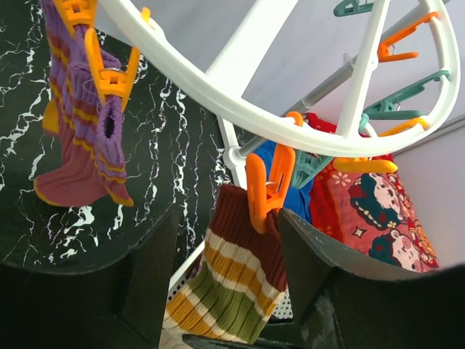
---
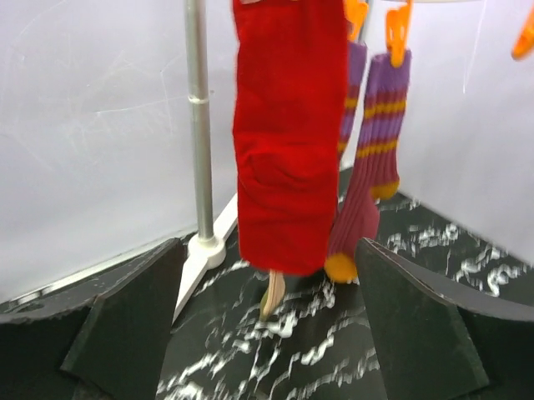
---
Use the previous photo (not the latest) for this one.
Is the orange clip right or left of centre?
Left.
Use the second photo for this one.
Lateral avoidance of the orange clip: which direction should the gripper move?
Left.
